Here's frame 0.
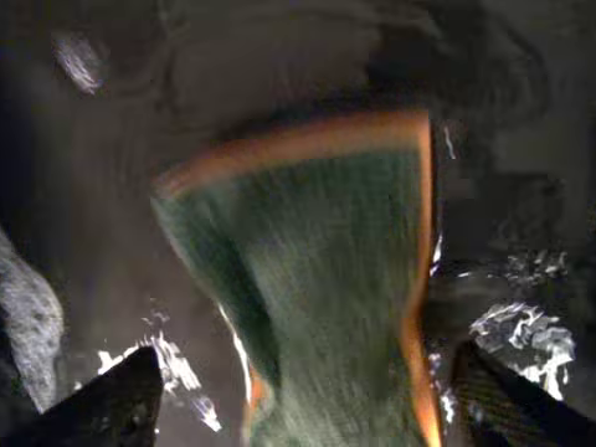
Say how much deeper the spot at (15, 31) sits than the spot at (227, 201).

2.4 cm

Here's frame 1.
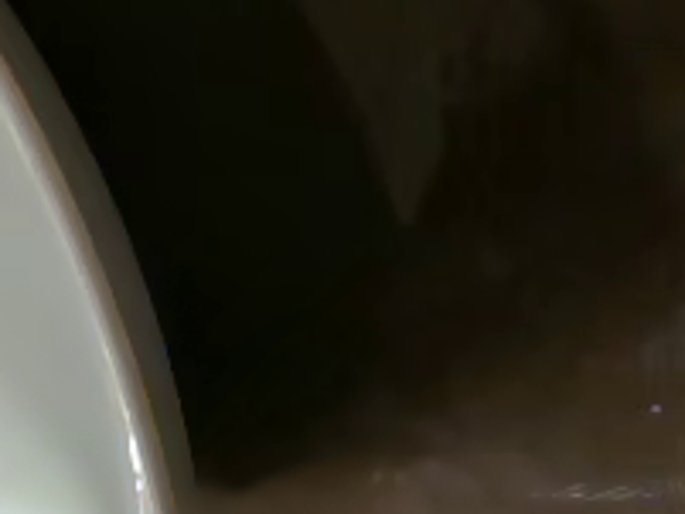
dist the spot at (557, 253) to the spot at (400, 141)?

1.5 cm

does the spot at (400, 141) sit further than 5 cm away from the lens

Yes

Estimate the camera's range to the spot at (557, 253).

9.1 cm

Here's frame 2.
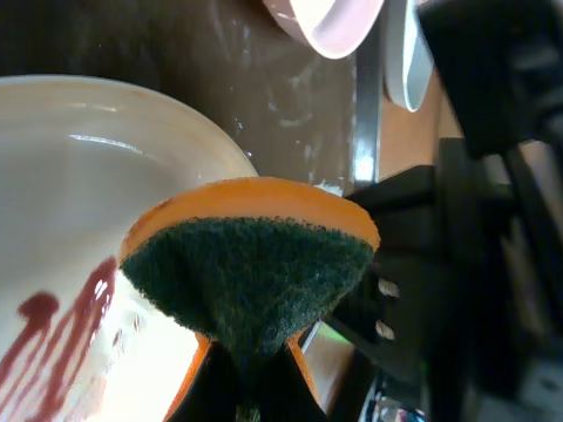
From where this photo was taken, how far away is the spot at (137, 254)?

7.0 cm

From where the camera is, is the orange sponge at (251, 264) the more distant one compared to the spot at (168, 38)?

No

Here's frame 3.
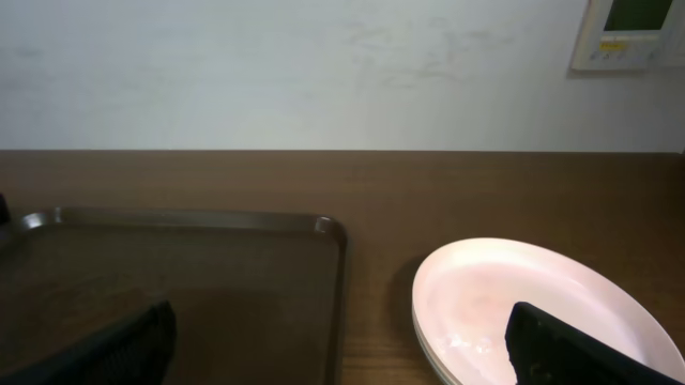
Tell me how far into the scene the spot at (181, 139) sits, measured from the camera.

63.0 cm

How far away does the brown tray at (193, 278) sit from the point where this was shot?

34.4 cm

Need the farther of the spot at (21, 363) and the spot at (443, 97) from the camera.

The spot at (443, 97)

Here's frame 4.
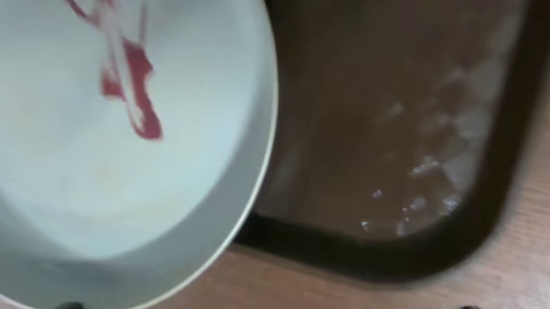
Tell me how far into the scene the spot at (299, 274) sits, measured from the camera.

21.3 cm

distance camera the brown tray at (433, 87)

18.1 cm

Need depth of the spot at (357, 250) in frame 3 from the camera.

38.1 cm

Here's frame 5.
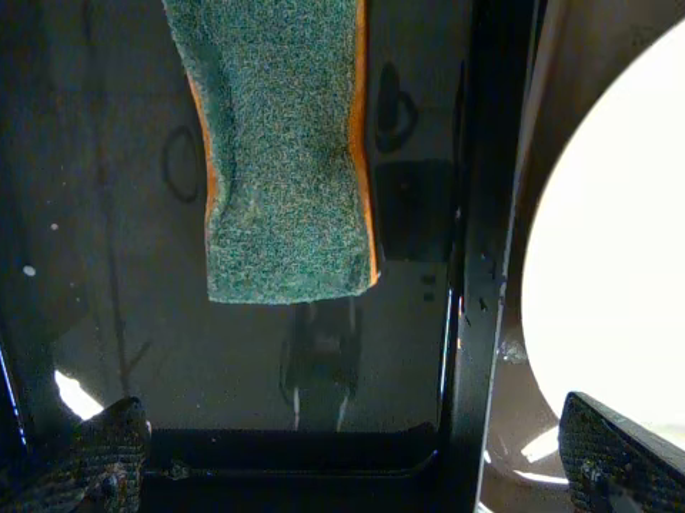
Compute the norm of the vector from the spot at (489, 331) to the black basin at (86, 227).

14.7 cm

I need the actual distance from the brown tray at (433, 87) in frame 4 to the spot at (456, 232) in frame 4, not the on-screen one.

5.7 cm

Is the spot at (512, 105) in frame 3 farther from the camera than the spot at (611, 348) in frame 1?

Yes

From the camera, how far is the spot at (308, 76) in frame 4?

19.3 cm

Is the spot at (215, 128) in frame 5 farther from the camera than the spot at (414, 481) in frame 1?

Yes

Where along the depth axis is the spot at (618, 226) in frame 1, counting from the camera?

8.8 cm

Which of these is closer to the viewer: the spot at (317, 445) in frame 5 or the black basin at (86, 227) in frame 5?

The black basin at (86, 227) in frame 5

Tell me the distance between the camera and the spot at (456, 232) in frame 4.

18.5 cm

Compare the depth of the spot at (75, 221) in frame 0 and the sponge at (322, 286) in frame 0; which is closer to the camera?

The sponge at (322, 286) in frame 0

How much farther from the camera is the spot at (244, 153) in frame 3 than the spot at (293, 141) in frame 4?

41.8 cm

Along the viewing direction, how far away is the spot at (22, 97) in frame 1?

9.4 cm

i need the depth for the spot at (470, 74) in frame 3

55.6 cm

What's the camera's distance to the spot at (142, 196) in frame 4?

21.2 cm

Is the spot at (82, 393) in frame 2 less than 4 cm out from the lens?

No

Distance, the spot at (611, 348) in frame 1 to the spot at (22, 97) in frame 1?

5.3 cm

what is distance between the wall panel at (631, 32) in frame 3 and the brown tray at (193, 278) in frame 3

68.0 cm

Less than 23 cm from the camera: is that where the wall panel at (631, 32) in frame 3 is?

No

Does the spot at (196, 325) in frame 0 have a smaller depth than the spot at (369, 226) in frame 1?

No

